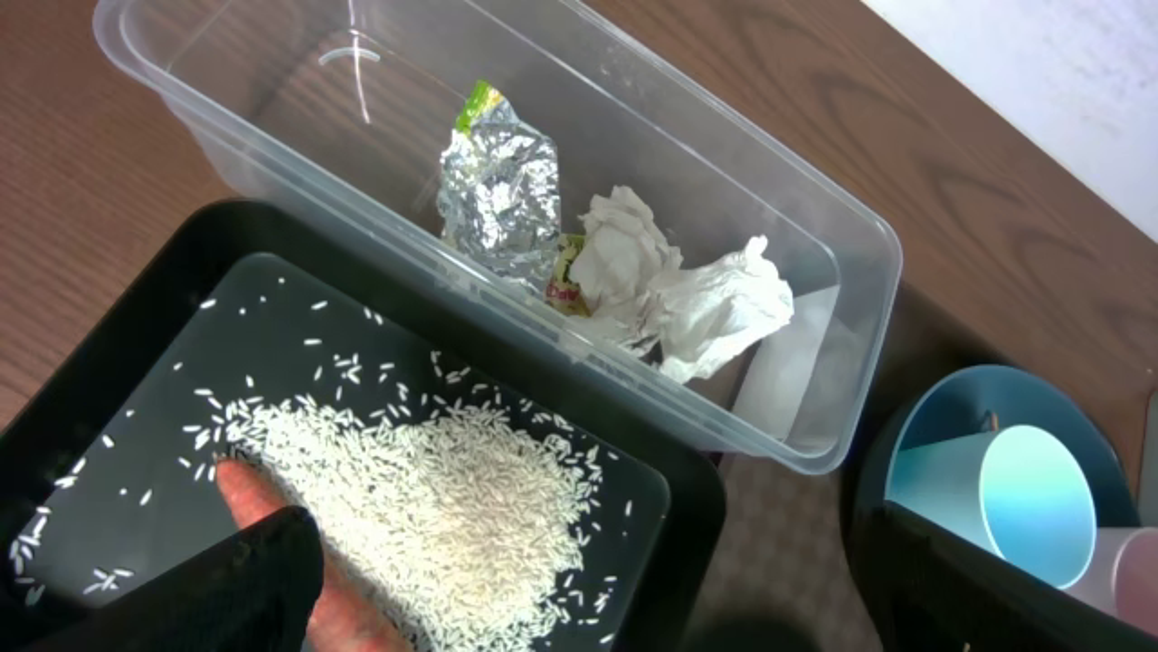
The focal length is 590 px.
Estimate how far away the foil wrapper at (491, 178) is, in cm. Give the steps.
Real size: about 6.3 cm
Endpoints: (442, 154), (559, 212)
Size in pixels = sqrt((559 - 442)^2 + (212 - 154)^2) = 131 px
Depth = focal length * real size / size in pixels = 590 * 6.3 / 131 = 28.4 cm
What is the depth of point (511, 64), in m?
0.291
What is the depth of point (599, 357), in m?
0.221
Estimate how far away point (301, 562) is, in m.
0.090
